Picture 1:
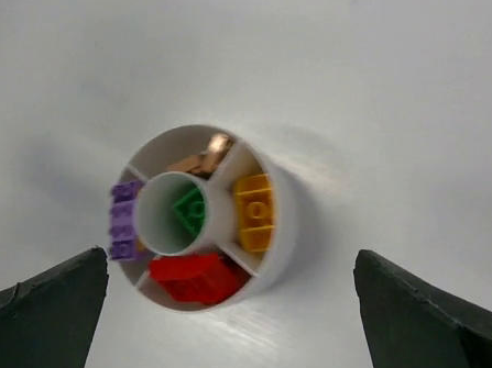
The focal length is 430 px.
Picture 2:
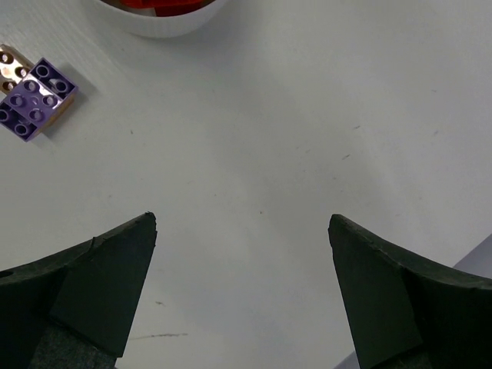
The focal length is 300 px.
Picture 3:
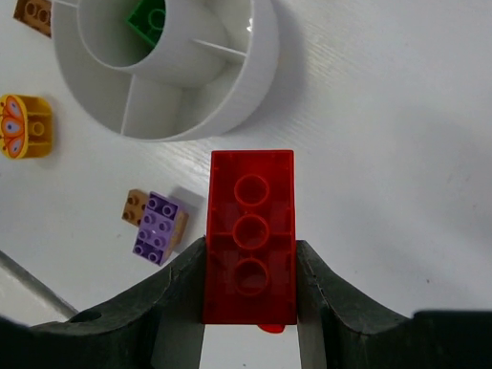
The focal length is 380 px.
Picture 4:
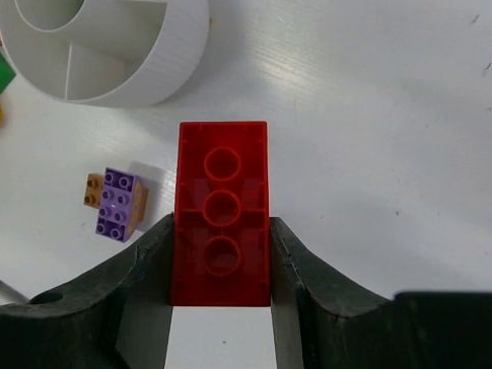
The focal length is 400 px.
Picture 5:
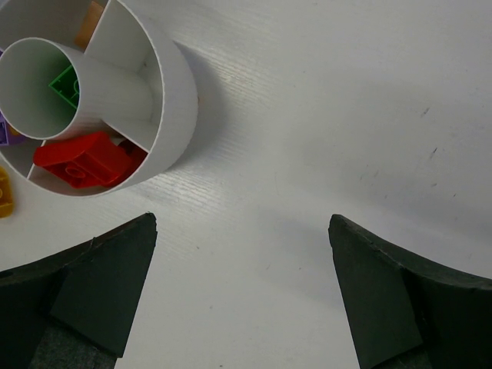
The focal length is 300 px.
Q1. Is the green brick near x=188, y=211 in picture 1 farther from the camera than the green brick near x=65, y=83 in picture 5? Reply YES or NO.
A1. YES

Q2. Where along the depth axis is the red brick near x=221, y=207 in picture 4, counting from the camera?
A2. Approximately 13.5 centimeters

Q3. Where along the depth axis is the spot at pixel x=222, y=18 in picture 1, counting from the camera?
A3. Approximately 46.3 centimeters

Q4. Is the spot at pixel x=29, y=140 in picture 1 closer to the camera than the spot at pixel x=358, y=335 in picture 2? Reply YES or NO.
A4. NO

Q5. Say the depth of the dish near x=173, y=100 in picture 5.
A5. Approximately 21.1 centimeters

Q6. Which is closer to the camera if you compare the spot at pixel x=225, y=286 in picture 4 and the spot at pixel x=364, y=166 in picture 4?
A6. The spot at pixel x=225, y=286 in picture 4

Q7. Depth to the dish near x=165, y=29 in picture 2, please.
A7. Approximately 22.1 centimeters

